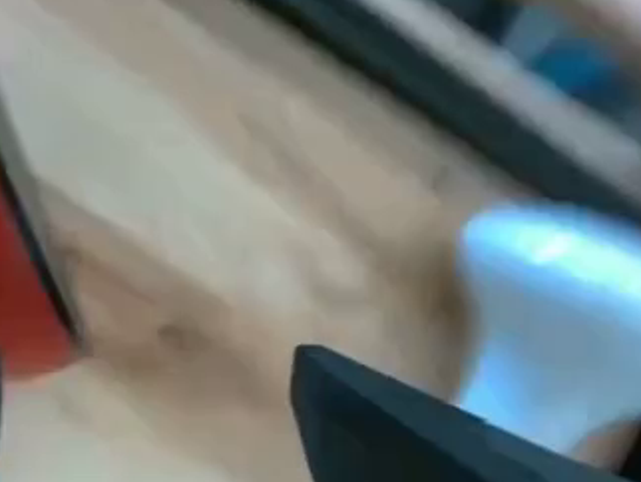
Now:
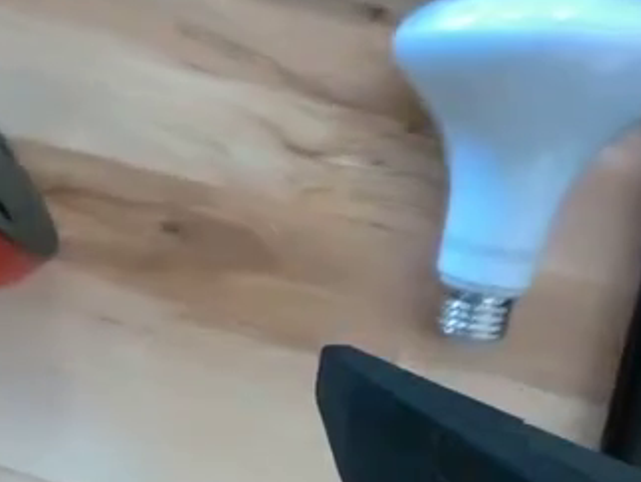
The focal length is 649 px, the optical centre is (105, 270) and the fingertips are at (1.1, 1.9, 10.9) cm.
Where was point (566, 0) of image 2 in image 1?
[639, 270]
